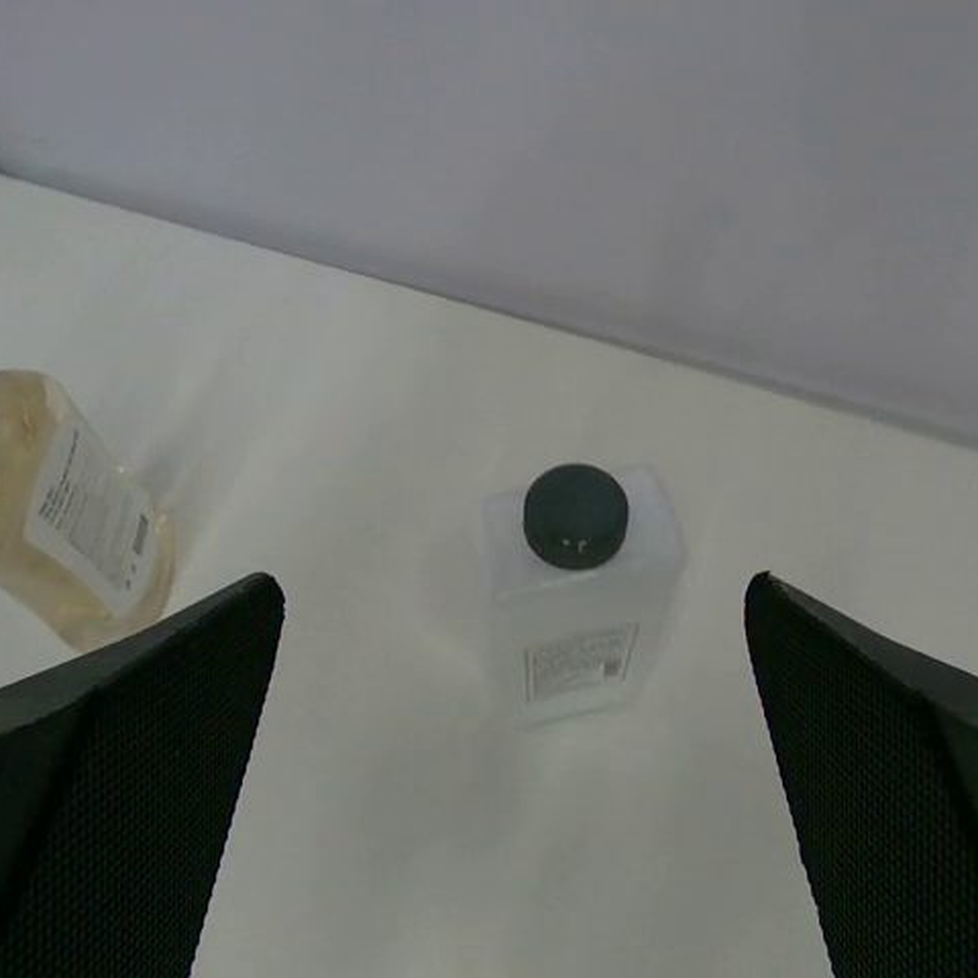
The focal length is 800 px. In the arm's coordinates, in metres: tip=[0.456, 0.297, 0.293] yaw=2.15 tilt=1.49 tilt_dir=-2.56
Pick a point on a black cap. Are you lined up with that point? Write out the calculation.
Black cap: pixel (577, 508)
Where the gripper would land if lowered straight down: (545, 853)
Gap right in the image ≈ 0.016 m
Gap up in the image ≈ 0.076 m
Image right, in the arm's axes = (cos(yaw), sin(yaw)) = (cos(2.15), sin(2.15)) = (-0.547, 0.837)
Image up, in the arm's axes = (-sin(yaw), cos(yaw)) = (-0.837, -0.547)
Move = gap right × image right + gap up × image up = 0.016 × (-0.547, 0.837) + 0.076 × (-0.837, -0.547) = (-0.072, -0.028) m
Goal = tip + move = (0.456, 0.297) + (-0.072, -0.028) = (0.384, 0.269) m
Length of the move = √((-0.072)² + (-0.028)²) = 0.077 m
Lined up (within 0.02 m)? 0.077 ≥ 0.02, so no
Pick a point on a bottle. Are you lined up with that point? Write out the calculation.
Bottle: pixel (15, 494)
Where the gripper would land if lowered straight down: (545, 853)
Gap right in the image ≈ -0.215 m
Gap up in the image ≈ 0.114 m
Image right, in the arm's axes = (cos(yaw), sin(yaw)) = (cos(2.15), sin(2.15)) = (-0.547, 0.837)
Image up, in the arm's axes = (-sin(yaw), cos(yaw)) = (-0.837, -0.547)
Move = gap right × image right + gap up × image up = -0.215 × (-0.547, 0.837) + 0.114 × (-0.837, -0.547) = (0.022, -0.242) m
Goal = tip + move = (0.456, 0.297) + (0.022, -0.242) = (0.478, 0.055) m
Length of the move = √(0.022² + (-0.242)²) = 0.243 m
Lined up (within 0.02 m)? 0.243 ≥ 0.02, so no
